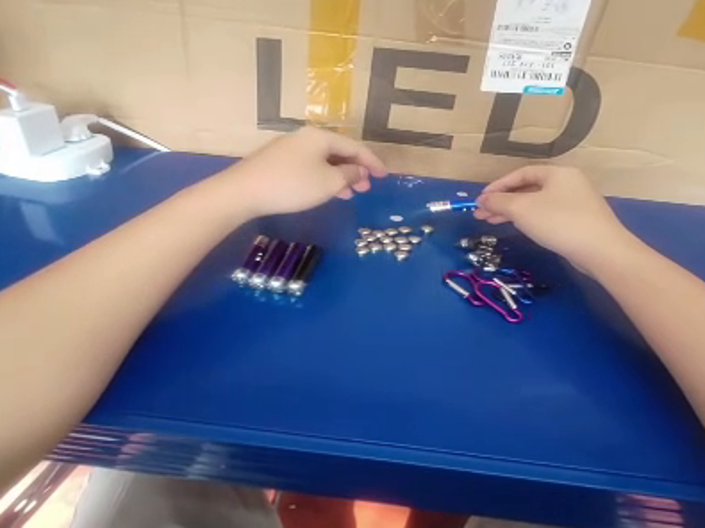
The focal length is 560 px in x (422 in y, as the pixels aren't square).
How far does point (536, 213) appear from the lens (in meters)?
0.377

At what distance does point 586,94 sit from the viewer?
19.37 inches

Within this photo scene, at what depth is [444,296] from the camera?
385mm

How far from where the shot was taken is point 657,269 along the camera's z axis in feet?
1.046

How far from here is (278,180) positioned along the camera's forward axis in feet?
1.141

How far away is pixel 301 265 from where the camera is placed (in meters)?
0.389

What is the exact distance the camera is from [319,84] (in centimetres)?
52.4

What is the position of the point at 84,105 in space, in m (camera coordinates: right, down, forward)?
(-0.278, -0.220, 0.571)

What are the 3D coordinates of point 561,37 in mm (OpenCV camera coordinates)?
(181, -260, 453)

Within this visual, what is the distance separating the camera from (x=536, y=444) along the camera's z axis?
29.1 cm

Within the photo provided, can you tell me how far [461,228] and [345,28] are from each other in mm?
260

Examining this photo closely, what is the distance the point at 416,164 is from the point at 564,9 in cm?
22.8

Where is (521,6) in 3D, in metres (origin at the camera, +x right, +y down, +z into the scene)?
(0.143, -0.287, 0.438)

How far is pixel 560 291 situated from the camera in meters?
0.392

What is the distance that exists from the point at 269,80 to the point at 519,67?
0.240 m
